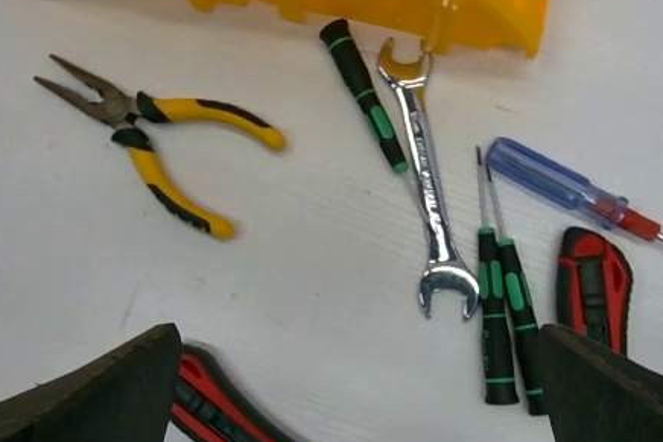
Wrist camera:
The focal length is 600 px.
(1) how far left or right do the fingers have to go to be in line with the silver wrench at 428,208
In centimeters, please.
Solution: My estimate is 4.1 centimeters to the right.
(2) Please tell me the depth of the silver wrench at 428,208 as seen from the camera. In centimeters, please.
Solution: It's about 34.5 centimeters away.
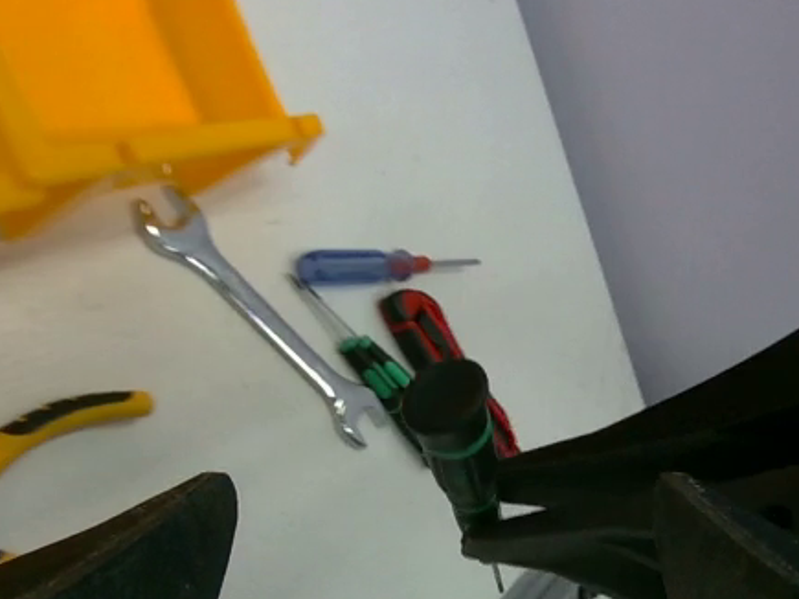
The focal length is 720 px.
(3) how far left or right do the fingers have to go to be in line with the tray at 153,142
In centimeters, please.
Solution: My estimate is 9.9 centimeters to the left.
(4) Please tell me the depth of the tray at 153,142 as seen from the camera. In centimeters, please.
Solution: It's about 23.5 centimeters away.
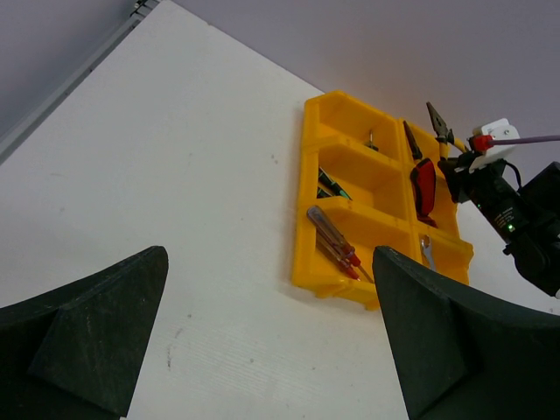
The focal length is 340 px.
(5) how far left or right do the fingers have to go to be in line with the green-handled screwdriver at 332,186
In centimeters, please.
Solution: My estimate is 8.9 centimeters to the right.
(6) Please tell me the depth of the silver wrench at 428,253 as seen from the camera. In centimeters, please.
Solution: It's about 52.4 centimeters away.
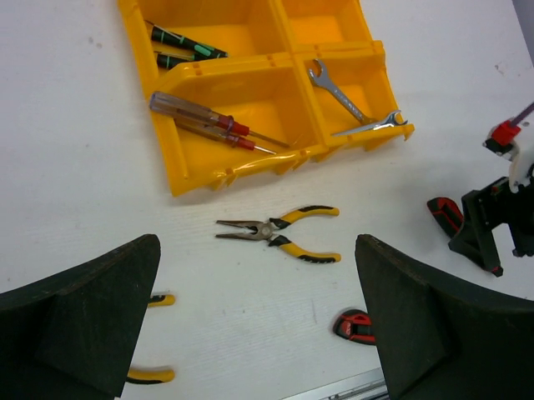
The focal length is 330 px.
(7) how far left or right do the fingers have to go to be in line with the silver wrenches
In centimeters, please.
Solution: My estimate is 9.5 centimeters to the right.
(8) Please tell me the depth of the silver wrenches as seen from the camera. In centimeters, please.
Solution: It's about 41.9 centimeters away.
